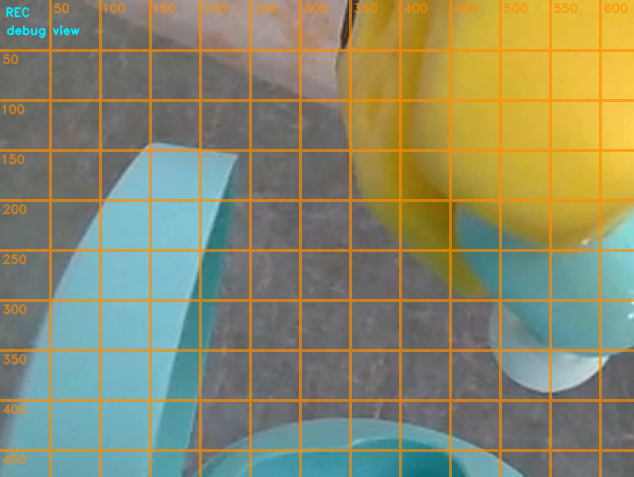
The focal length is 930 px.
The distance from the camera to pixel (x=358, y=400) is 49.2 cm.
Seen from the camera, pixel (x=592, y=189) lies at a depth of 6.9 cm.
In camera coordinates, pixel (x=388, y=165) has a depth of 8.0 cm.
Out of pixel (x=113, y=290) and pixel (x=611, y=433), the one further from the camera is pixel (x=611, y=433).
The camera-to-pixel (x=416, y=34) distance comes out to 8.5 cm.
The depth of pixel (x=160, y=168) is 7.7 cm.
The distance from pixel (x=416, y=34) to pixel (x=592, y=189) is 2.5 cm.
